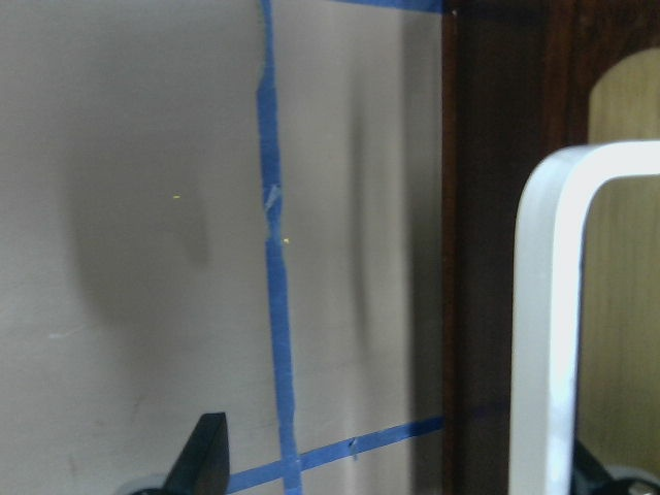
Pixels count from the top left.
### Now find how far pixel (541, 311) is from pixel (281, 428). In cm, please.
Roughly 16.6 cm in a straight line.

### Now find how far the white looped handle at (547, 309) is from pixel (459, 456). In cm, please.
Roughly 17.7 cm in a straight line.

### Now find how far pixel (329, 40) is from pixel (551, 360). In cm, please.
Roughly 18.5 cm in a straight line.

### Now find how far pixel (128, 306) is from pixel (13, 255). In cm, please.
Roughly 5.1 cm in a straight line.

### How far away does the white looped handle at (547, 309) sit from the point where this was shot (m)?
I'd say 0.140 m.

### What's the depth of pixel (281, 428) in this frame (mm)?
The camera is 257 mm from pixel (281, 428).

